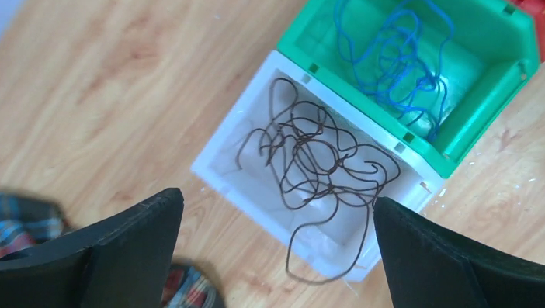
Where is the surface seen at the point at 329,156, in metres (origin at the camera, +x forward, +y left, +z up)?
(0.335, -0.057, -0.002)

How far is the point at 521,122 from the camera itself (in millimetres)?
304

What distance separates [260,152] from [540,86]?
0.27 meters

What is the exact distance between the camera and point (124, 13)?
14.62 inches

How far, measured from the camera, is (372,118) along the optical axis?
0.829ft

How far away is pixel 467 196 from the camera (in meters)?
0.32

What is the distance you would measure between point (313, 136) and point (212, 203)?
131 millimetres

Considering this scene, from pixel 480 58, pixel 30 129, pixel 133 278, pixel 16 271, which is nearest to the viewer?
pixel 16 271

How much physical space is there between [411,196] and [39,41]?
43.8cm

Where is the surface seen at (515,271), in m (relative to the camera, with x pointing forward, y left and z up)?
(0.067, -0.050, -0.024)

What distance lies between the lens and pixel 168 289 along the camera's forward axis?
351 millimetres

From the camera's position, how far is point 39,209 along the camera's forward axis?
1.267 ft

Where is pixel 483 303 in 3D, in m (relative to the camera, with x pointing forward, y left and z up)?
(0.068, -0.044, -0.031)

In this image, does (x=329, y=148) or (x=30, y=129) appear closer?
(x=329, y=148)

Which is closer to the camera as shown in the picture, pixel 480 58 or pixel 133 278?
pixel 133 278

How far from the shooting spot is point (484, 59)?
0.29 meters

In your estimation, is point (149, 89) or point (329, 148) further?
point (149, 89)

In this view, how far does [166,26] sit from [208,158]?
175 millimetres

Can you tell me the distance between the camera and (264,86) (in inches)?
10.59

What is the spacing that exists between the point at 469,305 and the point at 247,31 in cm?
32.6

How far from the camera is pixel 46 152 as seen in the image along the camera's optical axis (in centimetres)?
39.7

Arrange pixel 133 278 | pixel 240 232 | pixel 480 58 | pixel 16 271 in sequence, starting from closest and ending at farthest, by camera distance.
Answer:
1. pixel 16 271
2. pixel 133 278
3. pixel 480 58
4. pixel 240 232

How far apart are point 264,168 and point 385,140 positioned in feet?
0.45
